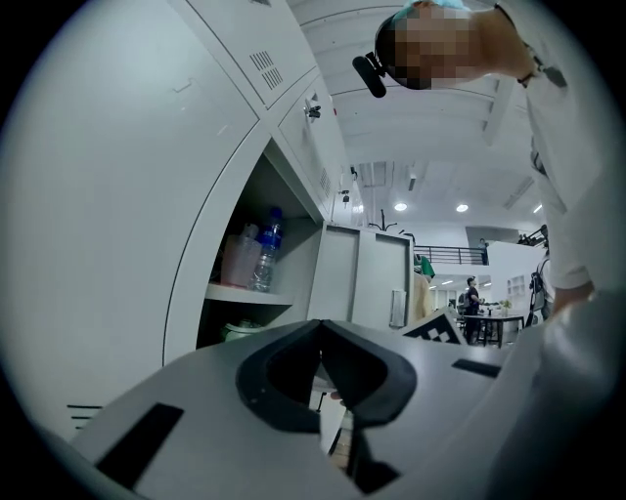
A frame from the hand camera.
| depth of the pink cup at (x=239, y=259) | 27 centimeters |
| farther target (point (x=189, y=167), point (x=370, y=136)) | Point (x=370, y=136) |
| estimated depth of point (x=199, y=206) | 10 centimeters |
